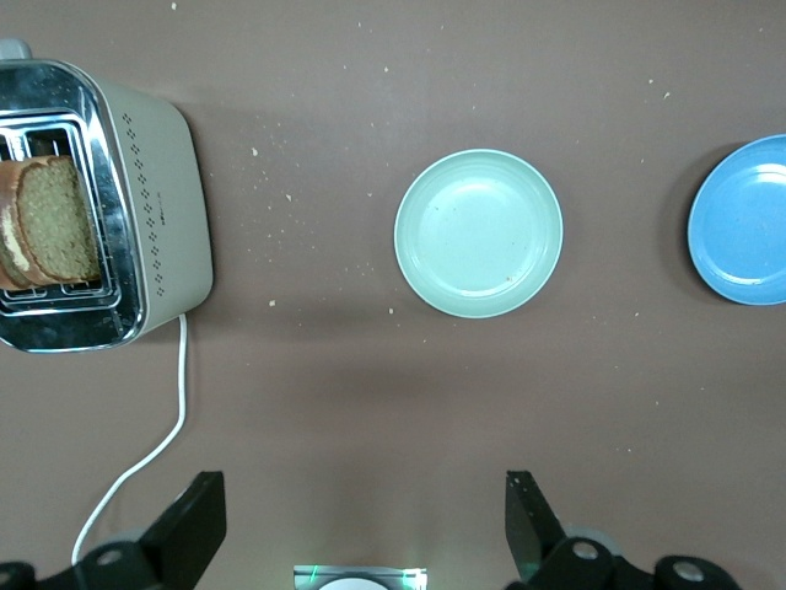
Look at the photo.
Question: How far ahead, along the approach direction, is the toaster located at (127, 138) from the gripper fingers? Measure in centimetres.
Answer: The forward distance from the fingertips along the gripper's axis to the toaster located at (127, 138) is 27.0 cm.

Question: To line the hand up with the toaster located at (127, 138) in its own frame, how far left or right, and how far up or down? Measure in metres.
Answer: The in-plane displacement from the gripper axis to the toaster located at (127, 138) amounts to 0.229 m left and 0.183 m up.

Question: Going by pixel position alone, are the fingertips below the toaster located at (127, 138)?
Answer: Yes.

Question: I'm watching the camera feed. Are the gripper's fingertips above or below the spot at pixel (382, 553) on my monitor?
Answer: The gripper's fingertips appear above the spot at pixel (382, 553) in the picture.

